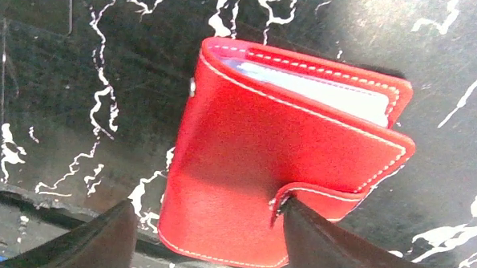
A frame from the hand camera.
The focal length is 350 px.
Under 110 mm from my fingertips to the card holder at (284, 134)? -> Yep
